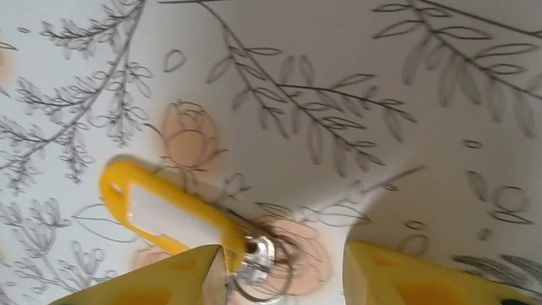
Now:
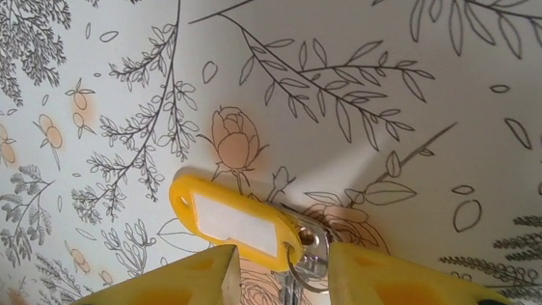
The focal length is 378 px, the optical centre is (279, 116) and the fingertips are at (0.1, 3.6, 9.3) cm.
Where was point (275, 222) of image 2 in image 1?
[222, 226]
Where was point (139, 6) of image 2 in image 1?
out of view
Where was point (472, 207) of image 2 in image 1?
[418, 240]
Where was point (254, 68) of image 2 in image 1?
[228, 69]
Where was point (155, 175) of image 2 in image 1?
[83, 155]
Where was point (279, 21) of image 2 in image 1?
[268, 28]
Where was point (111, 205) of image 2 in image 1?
[17, 177]
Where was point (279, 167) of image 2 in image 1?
[234, 173]
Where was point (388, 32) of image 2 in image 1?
[381, 68]
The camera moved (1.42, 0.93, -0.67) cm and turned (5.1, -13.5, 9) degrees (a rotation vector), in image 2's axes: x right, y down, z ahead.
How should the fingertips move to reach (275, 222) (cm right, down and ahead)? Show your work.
Same point in image 1: (222, 226)
Lens distortion: small
Corrected for the turn = (222, 226) rotated by (-5.1, 13.5, -9) degrees = (332, 264)
Disparity in x = 332 − 275 = 57 px
Pixels from centre = 332 − 279 = 53 px
Depth = (focal length × move right − pixels from centre × move ahead) ÷ disparity = (378 × 1.42 − 53 × (-0.67)) ÷ 57 = (536.76 − (-35.51)) ÷ 57 = 572.27 ÷ 57 = 10.0 cm
Right of the camera = (x − centre x) × depth ÷ focal length = (275 − 279) × 10.0 ÷ 378 = -0.1 cm
Down from the camera = (y − centre y) × depth ÷ focal length = (222 − 116) × 10.0 ÷ 378 = 2.8 cm
From the fingertips = (right, down, depth) − fingertips = (-0.1, 2.8, 10.0) − (0.1, 3.6, 9.3) = (-0.2, -0.8, 0.7) cm
Between the fingers? maybe
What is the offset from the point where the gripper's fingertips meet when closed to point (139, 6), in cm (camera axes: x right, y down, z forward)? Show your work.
Same point in image 1: out of view, so can't triangulate
Depth by eye ≈ 10.5 cm
Right of the camera = (x − centre x) × depth ÷ focal length = (139 − 279) × 10.5 ÷ 378 = -3.9 cm
Down from the camera = (y − centre y) × depth ÷ focal length = (6 − 116) × 10.5 ÷ 378 = -3.1 cm
From the fingertips = (right, down, depth) − fingertips = (-3.9, -3.1, 10.5) − (0.1, 3.6, 9.3) = (-4.0, -6.7, 1.2) cm
Between the fingers? no
